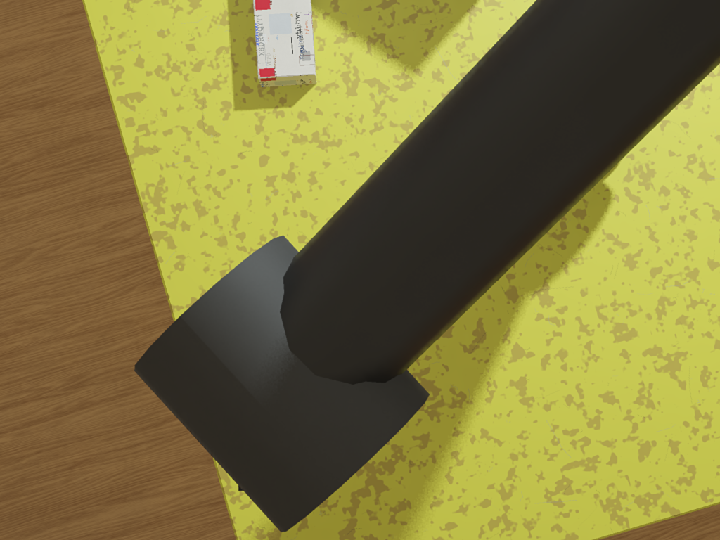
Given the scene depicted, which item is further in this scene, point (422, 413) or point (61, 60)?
point (61, 60)

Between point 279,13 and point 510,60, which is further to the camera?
point 279,13

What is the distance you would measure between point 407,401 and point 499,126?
12.1cm

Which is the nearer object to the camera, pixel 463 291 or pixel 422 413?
pixel 463 291

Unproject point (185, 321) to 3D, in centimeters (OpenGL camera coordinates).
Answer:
(-6.7, -2.0, -51.6)

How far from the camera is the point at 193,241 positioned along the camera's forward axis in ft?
3.744

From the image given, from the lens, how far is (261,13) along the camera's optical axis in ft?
3.642

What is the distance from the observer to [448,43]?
1.150 meters

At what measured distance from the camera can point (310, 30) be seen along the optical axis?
1.110 meters

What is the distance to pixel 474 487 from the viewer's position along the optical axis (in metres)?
1.131

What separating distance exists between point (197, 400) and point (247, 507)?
24.62 inches

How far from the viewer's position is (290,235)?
1.141 meters

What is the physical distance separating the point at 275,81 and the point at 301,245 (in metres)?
0.141

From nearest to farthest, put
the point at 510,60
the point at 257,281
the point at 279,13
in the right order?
1. the point at 510,60
2. the point at 257,281
3. the point at 279,13

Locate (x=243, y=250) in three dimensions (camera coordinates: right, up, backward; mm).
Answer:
(-100, 17, -1141)

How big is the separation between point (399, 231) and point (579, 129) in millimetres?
76

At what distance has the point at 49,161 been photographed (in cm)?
205.1

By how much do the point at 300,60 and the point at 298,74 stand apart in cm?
1.1

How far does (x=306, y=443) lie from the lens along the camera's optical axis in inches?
20.21

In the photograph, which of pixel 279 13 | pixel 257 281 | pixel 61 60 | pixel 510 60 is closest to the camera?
pixel 510 60

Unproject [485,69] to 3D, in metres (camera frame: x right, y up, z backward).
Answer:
(0.046, 0.074, -0.490)

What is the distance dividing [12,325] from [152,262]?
0.772 feet

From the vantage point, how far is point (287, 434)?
20.22 inches
